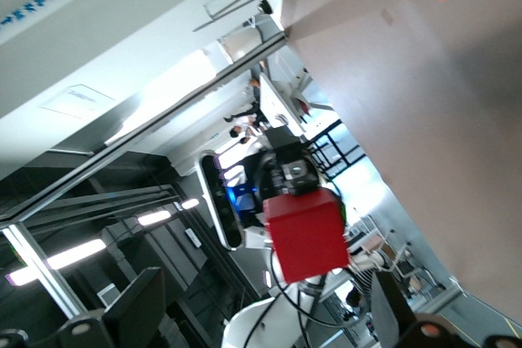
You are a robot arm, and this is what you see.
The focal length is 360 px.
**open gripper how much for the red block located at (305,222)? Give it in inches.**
2.3 in.

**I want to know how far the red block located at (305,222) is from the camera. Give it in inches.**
11.2 in.

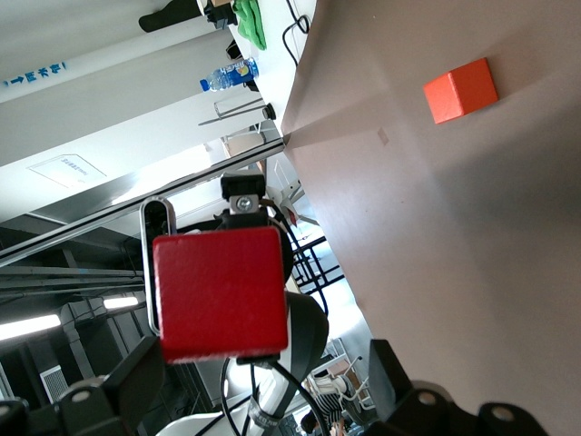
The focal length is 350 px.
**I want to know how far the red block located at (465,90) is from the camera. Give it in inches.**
14.4 in.

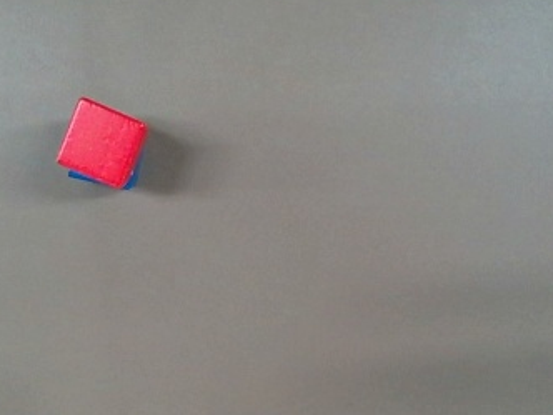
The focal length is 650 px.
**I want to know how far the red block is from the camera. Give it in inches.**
18.1 in.

